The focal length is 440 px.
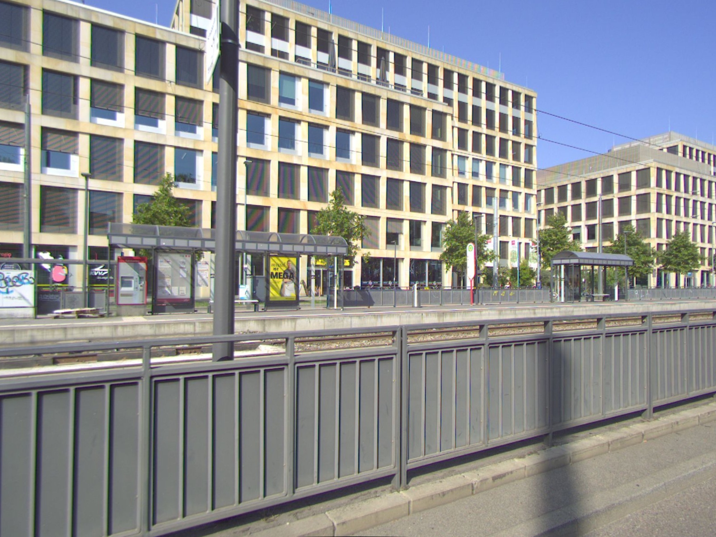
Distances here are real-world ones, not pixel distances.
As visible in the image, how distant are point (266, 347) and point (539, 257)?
41.8 metres

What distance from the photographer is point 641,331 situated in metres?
9.49

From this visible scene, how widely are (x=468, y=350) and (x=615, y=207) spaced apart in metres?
76.9

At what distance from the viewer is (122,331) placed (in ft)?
37.4

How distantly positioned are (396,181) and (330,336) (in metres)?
33.6

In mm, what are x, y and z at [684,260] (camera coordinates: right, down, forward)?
(42033, -1009, 56900)

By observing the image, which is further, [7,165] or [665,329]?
[7,165]

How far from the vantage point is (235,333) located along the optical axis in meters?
11.9

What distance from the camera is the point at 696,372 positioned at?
4586mm

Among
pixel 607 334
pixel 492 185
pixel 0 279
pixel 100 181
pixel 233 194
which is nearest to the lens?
pixel 607 334

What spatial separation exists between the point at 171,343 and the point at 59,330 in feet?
10.6

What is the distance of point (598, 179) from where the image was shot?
74.4 meters

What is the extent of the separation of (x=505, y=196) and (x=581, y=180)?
19.9 metres

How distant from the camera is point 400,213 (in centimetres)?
4337

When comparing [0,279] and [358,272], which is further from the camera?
[358,272]

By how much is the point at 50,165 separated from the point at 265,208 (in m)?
14.8

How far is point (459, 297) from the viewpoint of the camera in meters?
23.2

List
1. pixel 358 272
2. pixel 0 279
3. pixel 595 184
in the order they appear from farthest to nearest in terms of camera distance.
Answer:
pixel 595 184 → pixel 358 272 → pixel 0 279

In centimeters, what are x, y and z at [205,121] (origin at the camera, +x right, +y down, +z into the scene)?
(-79, -73, 227)

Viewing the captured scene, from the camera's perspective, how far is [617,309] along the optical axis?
21434mm

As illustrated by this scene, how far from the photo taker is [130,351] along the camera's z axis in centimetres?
932

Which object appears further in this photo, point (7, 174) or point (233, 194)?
point (233, 194)

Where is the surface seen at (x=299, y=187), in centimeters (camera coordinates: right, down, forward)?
(-503, -667, 3798)
